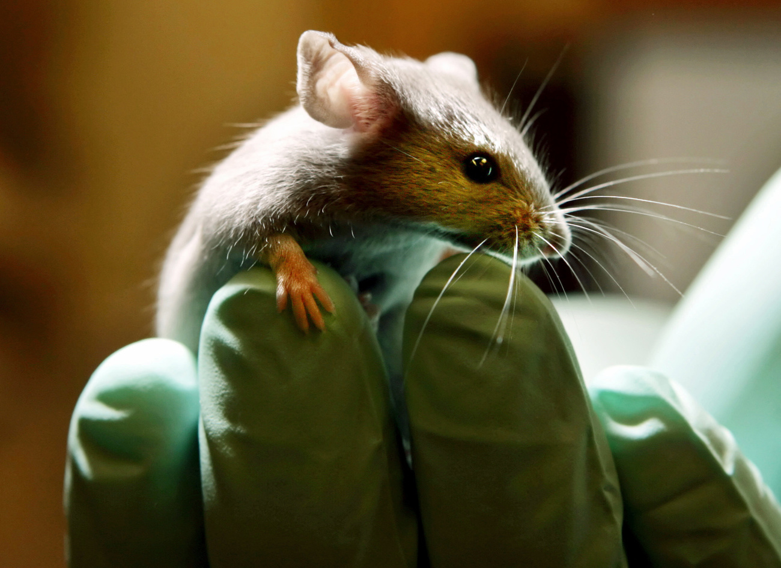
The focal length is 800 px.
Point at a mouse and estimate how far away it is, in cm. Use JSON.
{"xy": [361, 193], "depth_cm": 7.4}
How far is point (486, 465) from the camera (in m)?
0.067
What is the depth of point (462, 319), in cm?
6.8
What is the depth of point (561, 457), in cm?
6.7
